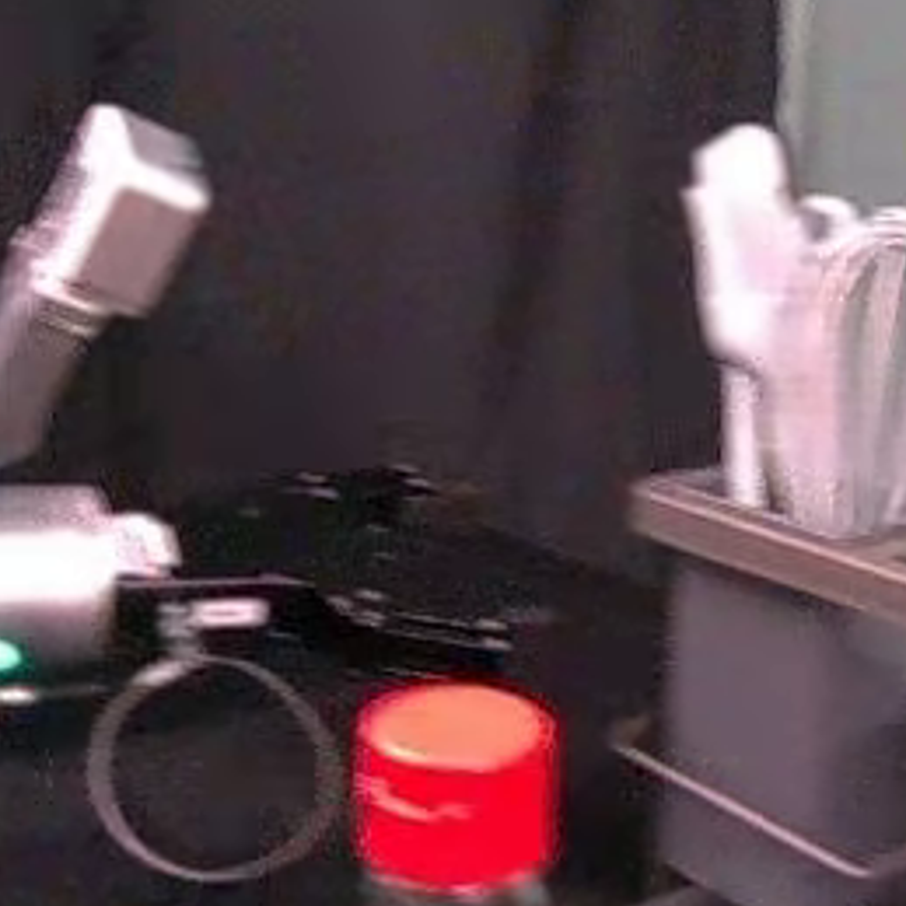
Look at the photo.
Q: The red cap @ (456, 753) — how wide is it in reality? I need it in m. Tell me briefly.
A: Around 0.031 m, I'd say.
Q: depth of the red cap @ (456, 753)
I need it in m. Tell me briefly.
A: About 0.208 m from the camera.
